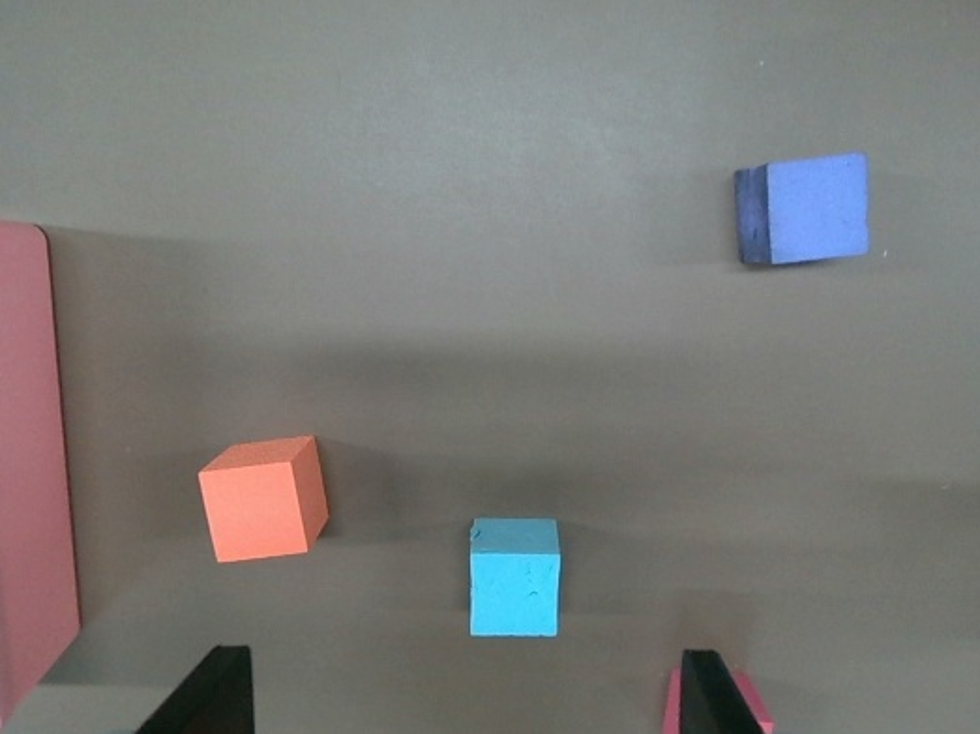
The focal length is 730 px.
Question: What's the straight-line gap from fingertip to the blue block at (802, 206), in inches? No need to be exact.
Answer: about 14 inches

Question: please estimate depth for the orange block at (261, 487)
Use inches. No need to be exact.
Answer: about 18 inches

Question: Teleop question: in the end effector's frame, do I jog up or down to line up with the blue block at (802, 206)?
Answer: up

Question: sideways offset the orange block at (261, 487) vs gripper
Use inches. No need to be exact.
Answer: left 6 inches

